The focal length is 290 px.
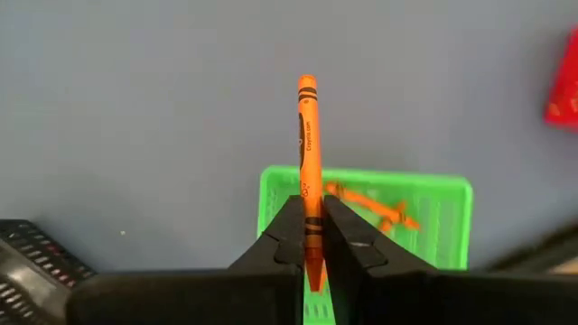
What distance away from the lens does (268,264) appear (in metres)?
0.059

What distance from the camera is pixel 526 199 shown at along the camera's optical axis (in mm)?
273

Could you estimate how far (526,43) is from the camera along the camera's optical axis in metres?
0.264

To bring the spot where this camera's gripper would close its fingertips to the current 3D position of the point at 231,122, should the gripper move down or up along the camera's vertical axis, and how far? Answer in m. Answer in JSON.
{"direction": "up", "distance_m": 0.052}

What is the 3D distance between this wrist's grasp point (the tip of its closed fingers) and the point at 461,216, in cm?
16.0

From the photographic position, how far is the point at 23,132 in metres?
0.248

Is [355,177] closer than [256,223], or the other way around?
[355,177]

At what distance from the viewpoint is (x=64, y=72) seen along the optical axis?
9.70 inches

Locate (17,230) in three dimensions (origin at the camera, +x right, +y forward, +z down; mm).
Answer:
(-207, 224, 54)

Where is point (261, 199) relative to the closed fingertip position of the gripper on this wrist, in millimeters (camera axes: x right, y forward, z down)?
(-28, 91, 8)

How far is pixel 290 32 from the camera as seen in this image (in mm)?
254

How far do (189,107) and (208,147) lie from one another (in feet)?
0.124

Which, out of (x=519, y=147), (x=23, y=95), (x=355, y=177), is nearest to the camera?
(x=355, y=177)

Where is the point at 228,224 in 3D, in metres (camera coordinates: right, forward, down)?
(-0.052, 0.261, 0.056)

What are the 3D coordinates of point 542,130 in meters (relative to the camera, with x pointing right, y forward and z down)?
(0.236, 0.270, -0.028)

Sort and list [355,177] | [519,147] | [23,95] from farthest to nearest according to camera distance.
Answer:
[519,147] > [23,95] > [355,177]

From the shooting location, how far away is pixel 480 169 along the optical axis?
26.9cm

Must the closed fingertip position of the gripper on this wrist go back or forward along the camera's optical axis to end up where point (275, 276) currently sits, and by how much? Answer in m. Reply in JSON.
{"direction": "back", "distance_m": 0.073}

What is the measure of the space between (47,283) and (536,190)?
41.8 centimetres

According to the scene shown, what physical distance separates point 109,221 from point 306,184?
0.747 feet

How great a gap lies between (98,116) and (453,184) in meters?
0.290

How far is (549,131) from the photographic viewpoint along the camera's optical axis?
270mm

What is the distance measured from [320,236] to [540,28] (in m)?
0.312

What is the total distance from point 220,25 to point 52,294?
0.246m

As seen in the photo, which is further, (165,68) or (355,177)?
(165,68)

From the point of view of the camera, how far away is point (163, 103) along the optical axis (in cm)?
25.2
